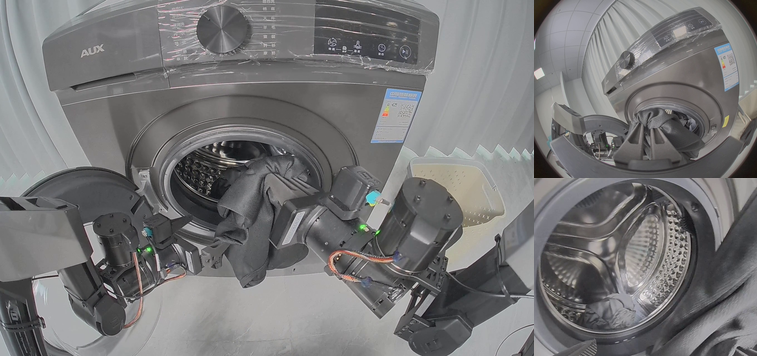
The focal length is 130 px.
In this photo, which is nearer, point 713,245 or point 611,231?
point 713,245

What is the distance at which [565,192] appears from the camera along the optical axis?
88 mm

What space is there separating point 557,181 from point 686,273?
0.30 m

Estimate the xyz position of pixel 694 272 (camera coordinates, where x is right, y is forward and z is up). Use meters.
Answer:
(0.119, 0.292, -0.012)

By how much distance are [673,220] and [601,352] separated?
0.45 metres

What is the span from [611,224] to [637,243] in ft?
0.41

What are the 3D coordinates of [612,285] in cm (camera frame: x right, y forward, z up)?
(-12.8, 48.5, -7.2)

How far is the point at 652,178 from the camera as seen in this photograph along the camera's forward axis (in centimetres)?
11.9

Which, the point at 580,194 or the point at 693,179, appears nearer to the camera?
the point at 580,194

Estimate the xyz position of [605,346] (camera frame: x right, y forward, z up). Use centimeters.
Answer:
(-8.3, 22.4, -16.0)

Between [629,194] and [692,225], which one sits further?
[629,194]

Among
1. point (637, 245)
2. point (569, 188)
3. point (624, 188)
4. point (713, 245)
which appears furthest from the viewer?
point (637, 245)

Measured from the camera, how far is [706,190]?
0.546 feet

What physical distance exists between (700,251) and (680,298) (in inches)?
5.39

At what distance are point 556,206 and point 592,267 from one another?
0.35 meters

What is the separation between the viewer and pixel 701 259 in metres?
0.26

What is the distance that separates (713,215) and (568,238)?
384mm

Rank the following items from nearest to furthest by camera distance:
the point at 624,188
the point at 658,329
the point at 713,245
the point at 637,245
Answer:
the point at 713,245 < the point at 658,329 < the point at 624,188 < the point at 637,245

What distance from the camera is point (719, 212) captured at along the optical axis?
20.4 centimetres

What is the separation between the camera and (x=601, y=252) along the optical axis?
419 millimetres

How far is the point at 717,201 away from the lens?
19.0 cm

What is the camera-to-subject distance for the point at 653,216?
0.46 m

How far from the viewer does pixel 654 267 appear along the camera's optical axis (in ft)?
1.80
